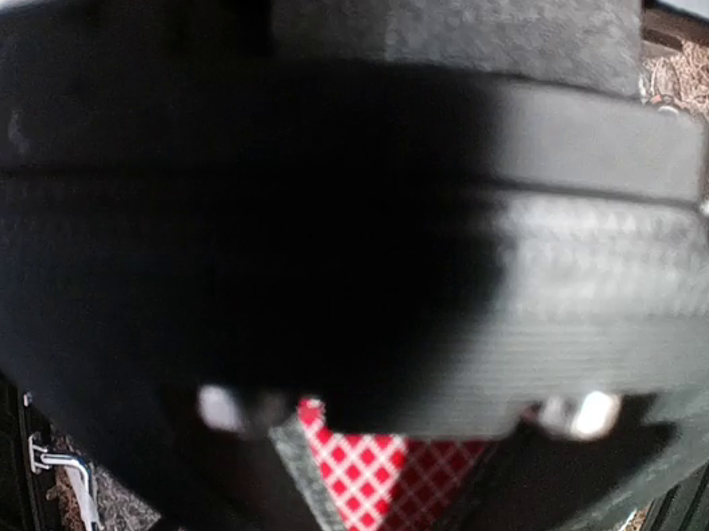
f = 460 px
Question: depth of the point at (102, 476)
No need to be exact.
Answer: 0.28 m.

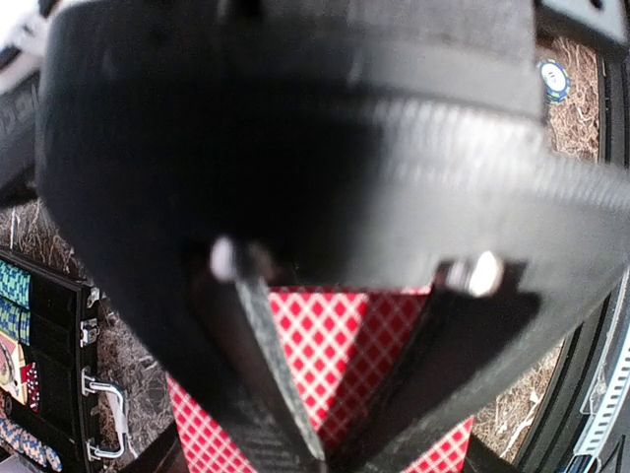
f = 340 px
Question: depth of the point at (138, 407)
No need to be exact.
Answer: 0.29 m.

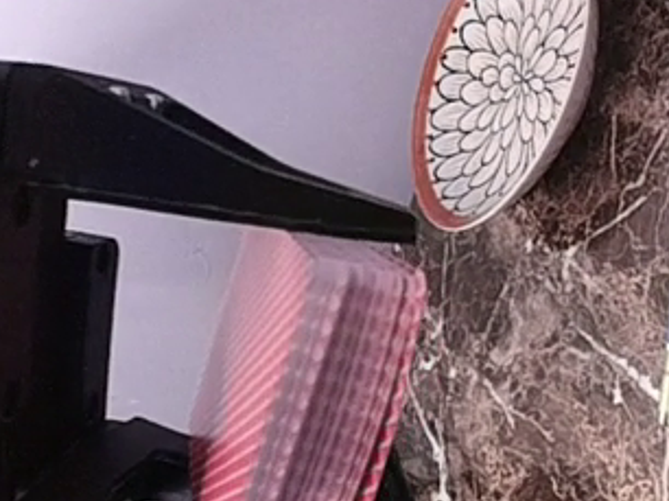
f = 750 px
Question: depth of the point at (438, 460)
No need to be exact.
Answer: 0.47 m.

